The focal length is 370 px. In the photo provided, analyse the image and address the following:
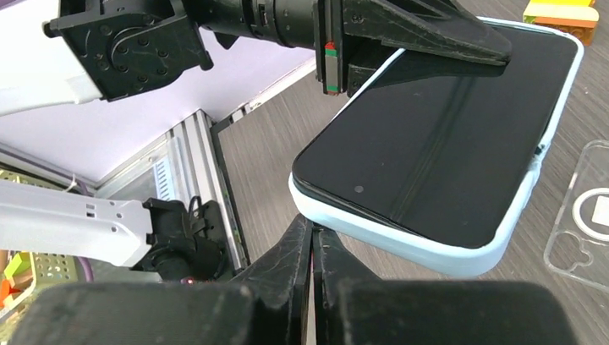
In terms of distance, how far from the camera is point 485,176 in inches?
4.60

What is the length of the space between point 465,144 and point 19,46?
0.249 meters

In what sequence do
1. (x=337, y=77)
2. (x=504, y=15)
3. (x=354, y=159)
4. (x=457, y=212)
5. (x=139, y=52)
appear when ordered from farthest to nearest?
(x=504, y=15), (x=139, y=52), (x=337, y=77), (x=354, y=159), (x=457, y=212)

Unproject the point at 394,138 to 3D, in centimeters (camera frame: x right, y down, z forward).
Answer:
(3.3, -1.3, 13.5)

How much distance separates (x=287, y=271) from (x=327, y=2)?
5.78 inches

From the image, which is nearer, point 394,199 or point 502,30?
point 394,199

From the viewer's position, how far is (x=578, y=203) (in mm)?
363

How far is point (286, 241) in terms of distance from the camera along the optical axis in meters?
0.109

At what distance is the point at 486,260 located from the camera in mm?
99

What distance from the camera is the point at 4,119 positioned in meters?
0.603

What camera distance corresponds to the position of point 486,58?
0.532 feet

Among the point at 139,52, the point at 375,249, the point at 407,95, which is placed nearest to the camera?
the point at 407,95

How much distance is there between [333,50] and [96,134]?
2.061ft

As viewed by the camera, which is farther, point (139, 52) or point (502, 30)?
point (139, 52)

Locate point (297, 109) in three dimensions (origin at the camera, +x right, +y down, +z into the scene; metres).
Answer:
(-0.011, -0.103, 0.605)

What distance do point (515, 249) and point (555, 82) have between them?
0.286 metres

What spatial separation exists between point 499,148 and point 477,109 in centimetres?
2.2

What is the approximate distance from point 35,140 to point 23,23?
530mm

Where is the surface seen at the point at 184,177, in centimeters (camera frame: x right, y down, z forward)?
(-21.3, 1.0, 65.9)

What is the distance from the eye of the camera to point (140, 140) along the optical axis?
729mm

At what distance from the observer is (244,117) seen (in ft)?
2.164

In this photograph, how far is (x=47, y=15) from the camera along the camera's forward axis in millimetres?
221

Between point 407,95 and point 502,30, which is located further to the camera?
point 502,30
